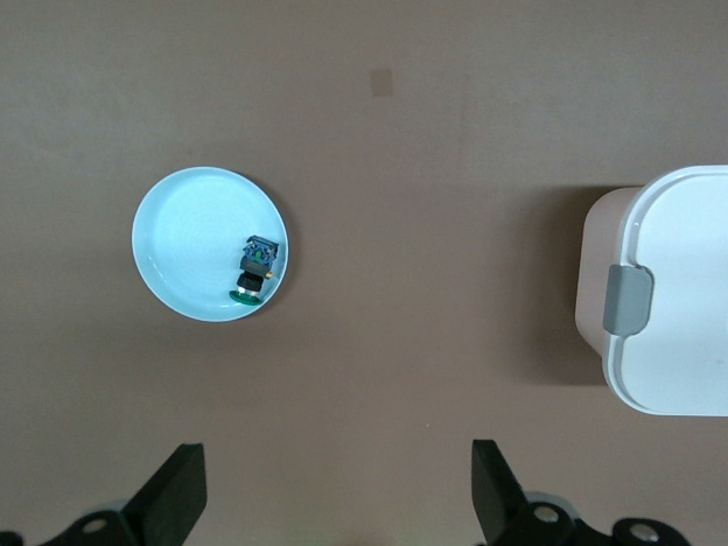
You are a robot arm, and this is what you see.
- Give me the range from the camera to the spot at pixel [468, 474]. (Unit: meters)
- It's about 0.616 meters away.
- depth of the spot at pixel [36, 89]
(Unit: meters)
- The depth is 0.524 meters.
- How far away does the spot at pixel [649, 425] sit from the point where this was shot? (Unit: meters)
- 0.596 meters.
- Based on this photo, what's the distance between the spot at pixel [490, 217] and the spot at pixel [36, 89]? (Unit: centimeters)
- I'd say 54.9 centimeters.
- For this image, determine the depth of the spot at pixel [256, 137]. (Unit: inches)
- The spot at pixel [256, 137] sits about 20.9 inches away.
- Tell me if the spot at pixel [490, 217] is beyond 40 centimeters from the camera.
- yes
